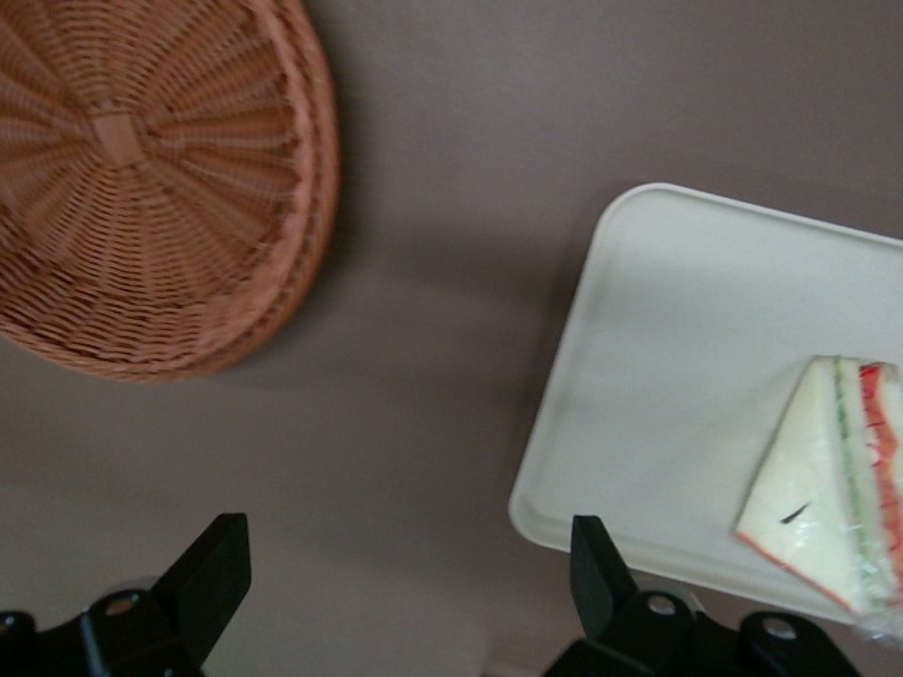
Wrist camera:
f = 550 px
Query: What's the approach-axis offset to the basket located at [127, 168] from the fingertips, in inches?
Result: 7.9 inches in the pointing direction.
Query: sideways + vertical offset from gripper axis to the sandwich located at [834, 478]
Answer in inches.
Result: To line the gripper up with the sandwich located at [834, 478] in its own frame, it should move 9.0 inches to the right and 1.9 inches down.
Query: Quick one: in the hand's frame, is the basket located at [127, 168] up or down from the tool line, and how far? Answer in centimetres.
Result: In the gripper's own frame, the vertical correction needed to align with the basket located at [127, 168] is 13.2 centimetres up.
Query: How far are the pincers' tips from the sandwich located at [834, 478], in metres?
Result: Distance is 0.272 metres.
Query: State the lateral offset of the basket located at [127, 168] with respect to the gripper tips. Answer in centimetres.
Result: For the basket located at [127, 168]: 19.1 centimetres to the left.
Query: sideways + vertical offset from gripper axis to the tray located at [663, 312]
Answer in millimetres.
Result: In the gripper frame, pointing the fingers straight at the tray located at [663, 312] calls for a shift of 145 millimetres to the right and 42 millimetres up.
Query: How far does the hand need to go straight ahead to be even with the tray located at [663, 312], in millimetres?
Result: Around 191 millimetres forward.
